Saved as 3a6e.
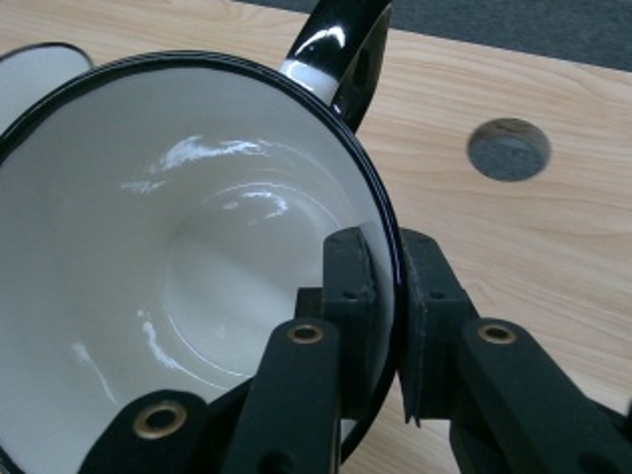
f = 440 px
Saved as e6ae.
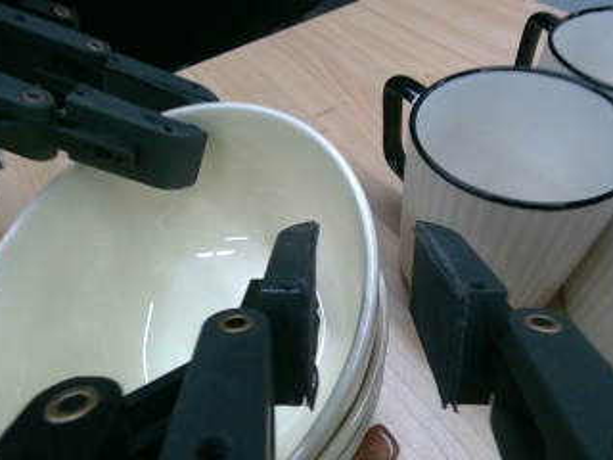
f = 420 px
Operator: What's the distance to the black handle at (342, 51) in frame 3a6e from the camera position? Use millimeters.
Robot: 91 millimeters
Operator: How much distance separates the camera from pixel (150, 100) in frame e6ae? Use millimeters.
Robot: 155 millimeters
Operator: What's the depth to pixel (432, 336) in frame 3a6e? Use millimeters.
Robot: 73 millimeters
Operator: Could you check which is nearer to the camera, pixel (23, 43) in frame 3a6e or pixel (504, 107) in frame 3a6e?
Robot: Pixel (504, 107) in frame 3a6e
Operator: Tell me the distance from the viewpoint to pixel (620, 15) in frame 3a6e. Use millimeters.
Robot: 1054 millimeters
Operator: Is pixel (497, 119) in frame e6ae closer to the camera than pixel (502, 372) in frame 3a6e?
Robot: No
